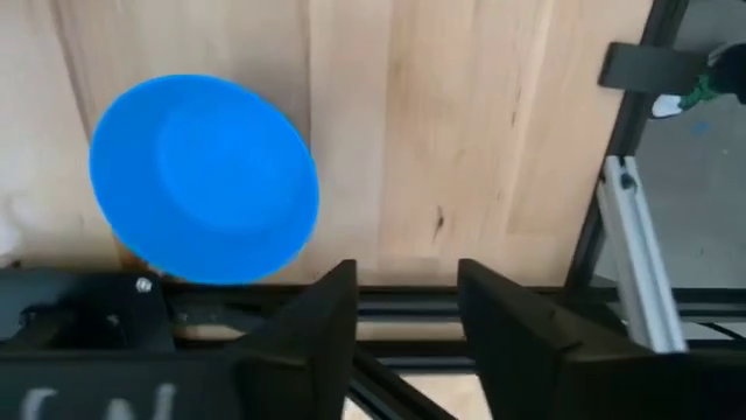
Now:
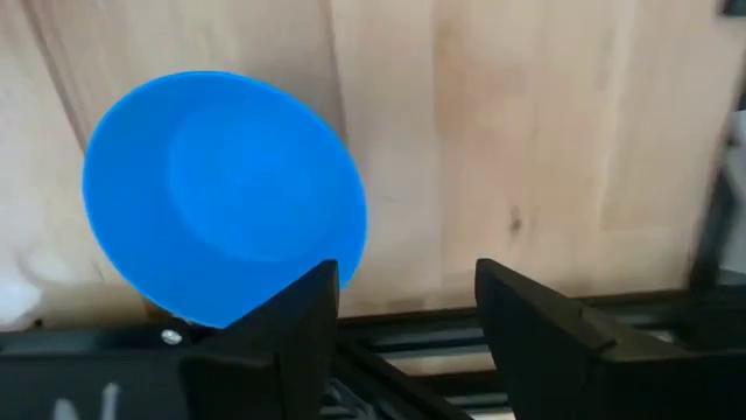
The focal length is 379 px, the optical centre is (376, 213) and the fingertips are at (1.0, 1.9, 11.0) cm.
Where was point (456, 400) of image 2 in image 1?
[384, 361]
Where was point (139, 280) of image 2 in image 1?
[134, 241]
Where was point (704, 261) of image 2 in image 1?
[578, 266]
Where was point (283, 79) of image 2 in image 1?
[264, 82]
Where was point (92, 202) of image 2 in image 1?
[96, 176]
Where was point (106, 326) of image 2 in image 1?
[81, 271]
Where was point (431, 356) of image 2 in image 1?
[366, 322]
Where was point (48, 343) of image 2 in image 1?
[26, 281]
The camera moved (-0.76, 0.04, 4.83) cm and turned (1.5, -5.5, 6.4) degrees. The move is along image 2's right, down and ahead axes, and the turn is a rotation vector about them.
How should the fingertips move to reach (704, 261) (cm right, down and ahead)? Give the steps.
Same point in image 1: (578, 266)
Lens distortion: small
With the camera's turn undone = (578, 266) rotated by (-1.5, 5.5, -6.4) degrees = (634, 253)
Parallax in x = 634 - 704 = -70 px
Pixels from centre = 634 - 376 = 258 px
Depth = (focal length · move right - pixels from centre · move ahead) / parallax = (379 · (-0.76) - 258 · 4.83) / (-70) = (-288.04 - 1246.14) / (-70) = -1534.18 / (-70) = 21.9 cm
Right of the camera ≈ 19.3 cm
Down from the camera ≈ 2.8 cm
From the fingertips = (right, down, depth) - fingertips = (19.3, 2.8, 21.9) - (1.0, 1.9, 11.0) = (18.3, 0.9, 10.9) cm
If I closed now, would that point be between the fingertips? no
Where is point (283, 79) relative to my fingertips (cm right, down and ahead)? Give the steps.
Same point in image 1: (264, 82)
Lens distortion: small
With the camera's turn undone = (264, 82) rotated by (-1.5, 5.5, -6.4) degrees = (290, 107)
Parallax in y = 107 - 79 = 28 px
Pixels from centre = 107 - 213 = -106 px
Depth = (focal length · move down - pixels from centre · move ahead) / parallax = (379 · 0.04 - (-106) · 4.83) / 28 = (15.16 - (-511.98)) / 28 = 527.14 / 28 = 18.8 cm
Right of the camera = (x - centre x) · depth / focal length = (283 - 376) · 18.8 / 379 = -4.6 cm
Down from the camera = (y - centre y) · depth / focal length = (79 - 213) · 18.8 / 379 = -6.6 cm
From the fingertips = (right, down, depth) - fingertips = (-4.6, -6.6, 18.8) - (1.0, 1.9, 11.0) = (-5.6, -8.5, 7.8) cm
If I closed now, would that point be between the fingertips? no
